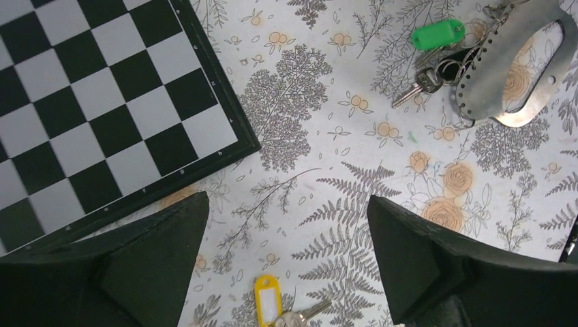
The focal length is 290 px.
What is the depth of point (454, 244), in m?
0.084
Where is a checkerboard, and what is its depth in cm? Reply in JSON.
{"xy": [102, 102], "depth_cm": 24.7}
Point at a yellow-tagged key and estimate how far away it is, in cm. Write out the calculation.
Position in the image: (268, 300)
Edge pixels: (256, 302), (281, 299)
Span in pixels = √((281 − 256)² + (302 − 299)²) = 25 px
Actual span ≈ 2.2 cm
Distance = focal length × actual span ÷ span in pixels = 290 × 2.2 ÷ 25 = 25.5 cm
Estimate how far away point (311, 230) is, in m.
0.266
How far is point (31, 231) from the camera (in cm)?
24.2
